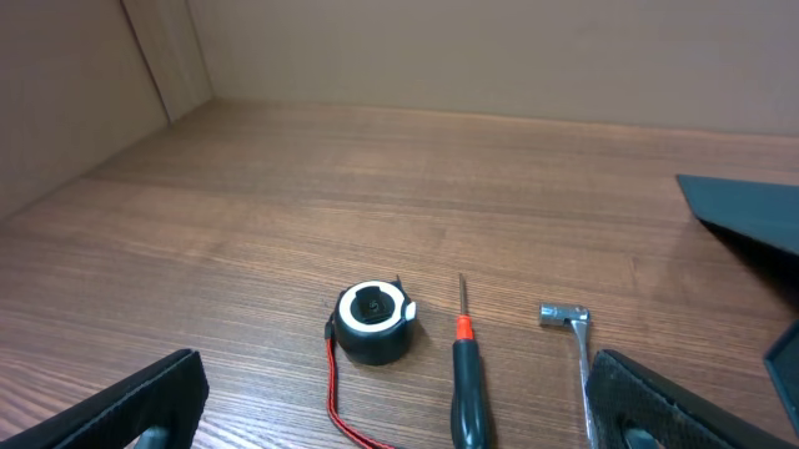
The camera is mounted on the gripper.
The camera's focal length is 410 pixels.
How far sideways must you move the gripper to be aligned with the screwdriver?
Right: 3.9 cm.
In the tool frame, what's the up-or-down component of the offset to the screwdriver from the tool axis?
Down: 12.0 cm.
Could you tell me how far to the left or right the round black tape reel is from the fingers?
Left: 1.6 cm.
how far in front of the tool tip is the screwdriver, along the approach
8.6 cm.
